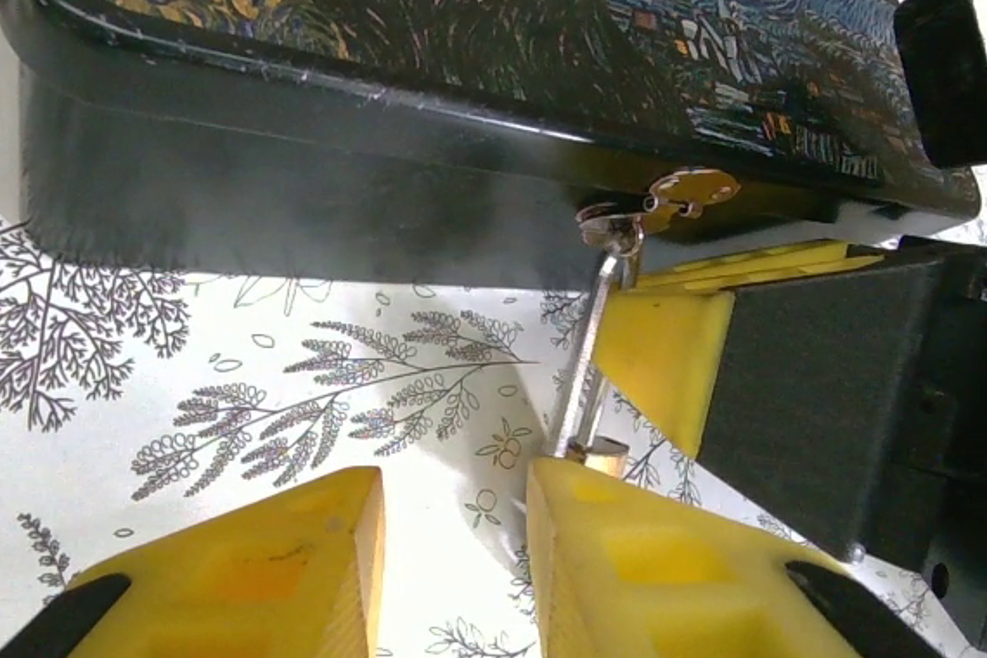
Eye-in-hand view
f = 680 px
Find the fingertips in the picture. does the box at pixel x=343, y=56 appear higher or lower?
higher
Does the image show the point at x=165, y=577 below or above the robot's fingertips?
below
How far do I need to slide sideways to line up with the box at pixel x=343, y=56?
1.6 cm left
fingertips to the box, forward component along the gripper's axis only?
about 2.8 cm
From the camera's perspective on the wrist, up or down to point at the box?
up
